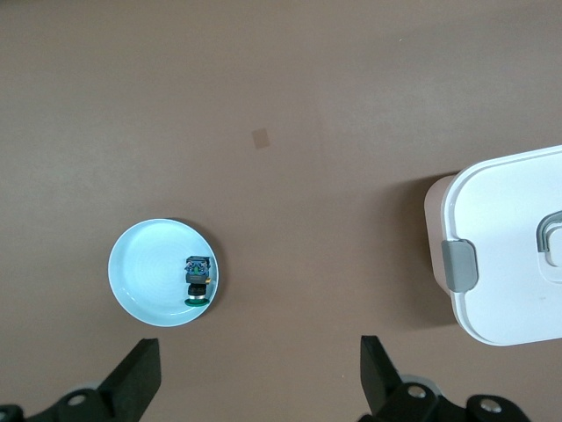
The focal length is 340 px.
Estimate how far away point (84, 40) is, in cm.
54.1
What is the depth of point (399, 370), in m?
0.587
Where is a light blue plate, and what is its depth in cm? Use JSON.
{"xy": [149, 255], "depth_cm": 57.6}
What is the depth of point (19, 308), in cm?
59.4
